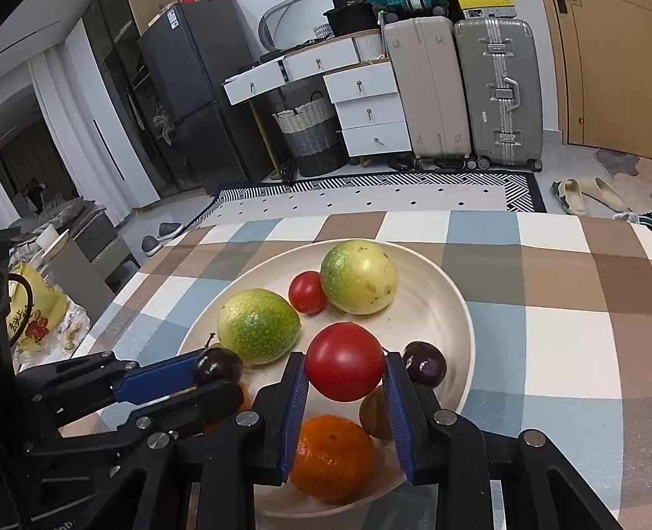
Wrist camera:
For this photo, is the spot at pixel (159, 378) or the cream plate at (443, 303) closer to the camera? spot at pixel (159, 378)
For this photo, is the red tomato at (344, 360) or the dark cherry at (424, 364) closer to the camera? red tomato
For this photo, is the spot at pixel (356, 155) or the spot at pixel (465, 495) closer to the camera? spot at pixel (465, 495)
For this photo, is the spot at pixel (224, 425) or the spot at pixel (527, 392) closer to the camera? spot at pixel (224, 425)
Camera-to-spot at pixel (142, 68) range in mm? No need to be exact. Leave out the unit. 2051
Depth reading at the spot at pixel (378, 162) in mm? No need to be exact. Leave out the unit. 1863
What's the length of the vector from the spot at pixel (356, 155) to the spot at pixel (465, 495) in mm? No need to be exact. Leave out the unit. 1891
